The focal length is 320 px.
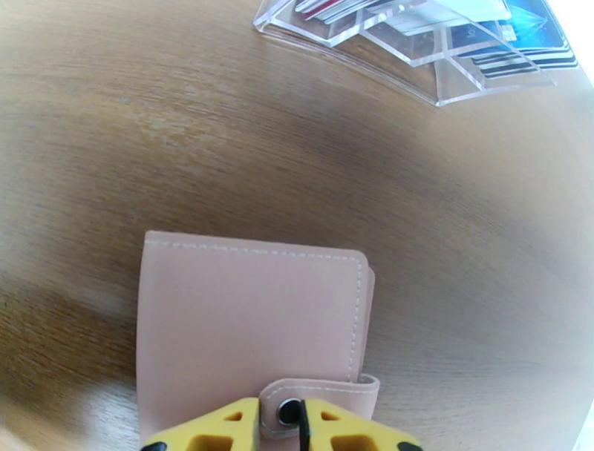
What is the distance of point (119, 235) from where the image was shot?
0.09 m

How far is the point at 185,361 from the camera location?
83 mm

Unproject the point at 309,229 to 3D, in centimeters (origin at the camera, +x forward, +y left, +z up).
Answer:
(11.1, -0.6, 0.6)

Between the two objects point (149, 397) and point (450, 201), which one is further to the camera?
point (450, 201)

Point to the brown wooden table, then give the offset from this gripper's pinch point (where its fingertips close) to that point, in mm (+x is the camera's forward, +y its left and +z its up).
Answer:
[149, 111], offset (6, 54, 97)

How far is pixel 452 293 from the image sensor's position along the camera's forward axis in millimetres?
130

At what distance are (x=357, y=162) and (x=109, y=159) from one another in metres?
0.09

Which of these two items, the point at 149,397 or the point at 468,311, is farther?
the point at 468,311

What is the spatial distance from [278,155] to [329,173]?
0.065 ft

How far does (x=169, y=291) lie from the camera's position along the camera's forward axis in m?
0.08

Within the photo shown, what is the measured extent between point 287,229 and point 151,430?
0.09 meters

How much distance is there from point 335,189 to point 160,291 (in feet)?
0.23

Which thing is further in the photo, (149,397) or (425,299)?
(425,299)

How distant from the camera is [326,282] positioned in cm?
9.4

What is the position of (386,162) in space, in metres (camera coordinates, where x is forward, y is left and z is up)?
(0.121, -0.038, 0.034)

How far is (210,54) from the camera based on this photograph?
102 millimetres

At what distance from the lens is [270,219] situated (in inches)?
4.24

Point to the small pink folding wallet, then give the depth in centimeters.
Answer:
(246,320), 8.6 centimeters

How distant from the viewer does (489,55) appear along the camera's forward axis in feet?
0.29
